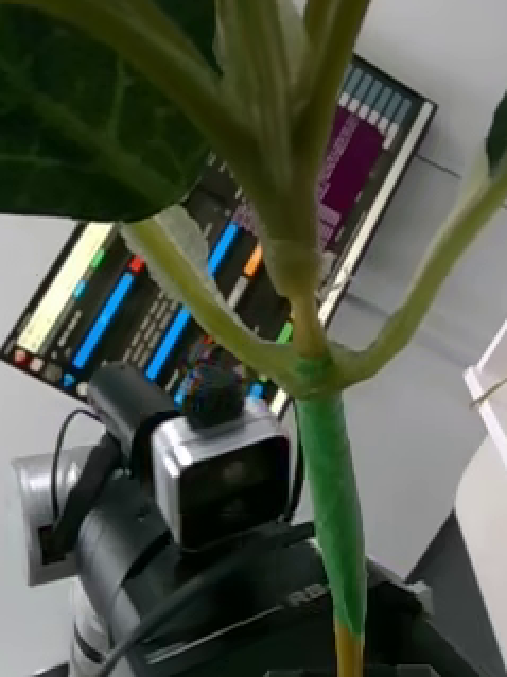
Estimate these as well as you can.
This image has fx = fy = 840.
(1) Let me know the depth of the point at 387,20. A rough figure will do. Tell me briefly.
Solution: Depth: 2.0 metres.
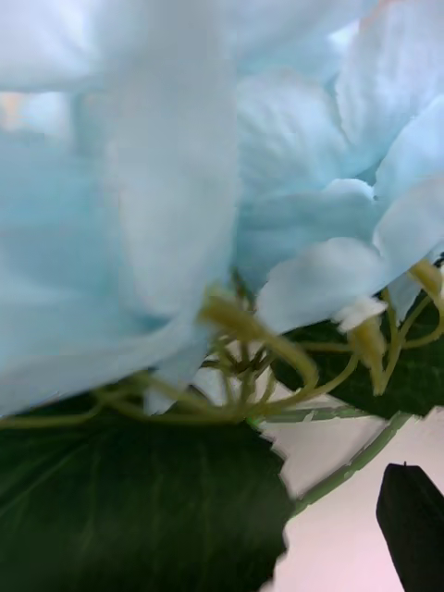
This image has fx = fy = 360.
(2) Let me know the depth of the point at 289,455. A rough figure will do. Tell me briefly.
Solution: Depth: 0.2 metres.
